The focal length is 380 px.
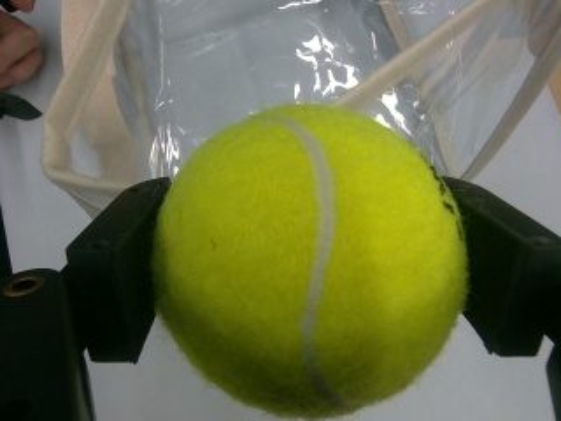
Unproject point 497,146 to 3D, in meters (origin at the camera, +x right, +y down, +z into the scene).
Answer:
(0.140, -0.042, 0.248)

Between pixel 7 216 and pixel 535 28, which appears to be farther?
pixel 7 216

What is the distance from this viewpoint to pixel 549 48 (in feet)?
0.591

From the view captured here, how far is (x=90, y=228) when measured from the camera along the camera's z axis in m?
0.077

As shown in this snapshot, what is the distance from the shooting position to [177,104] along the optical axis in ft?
1.145

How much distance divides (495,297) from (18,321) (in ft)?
0.291

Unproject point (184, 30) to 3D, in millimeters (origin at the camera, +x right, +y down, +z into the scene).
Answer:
(-89, -168, 353)

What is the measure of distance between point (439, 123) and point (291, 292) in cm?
31.8

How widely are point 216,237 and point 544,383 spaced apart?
0.349m

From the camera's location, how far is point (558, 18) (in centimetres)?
17.1

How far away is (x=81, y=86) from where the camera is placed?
13.6cm

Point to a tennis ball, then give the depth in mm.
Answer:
(309, 260), 66 mm

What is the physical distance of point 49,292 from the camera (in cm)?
6.7

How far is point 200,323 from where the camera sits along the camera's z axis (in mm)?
71

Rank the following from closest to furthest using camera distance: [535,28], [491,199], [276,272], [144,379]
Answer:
[276,272]
[491,199]
[535,28]
[144,379]

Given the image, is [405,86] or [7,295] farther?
[405,86]

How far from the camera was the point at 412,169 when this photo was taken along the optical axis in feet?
0.263
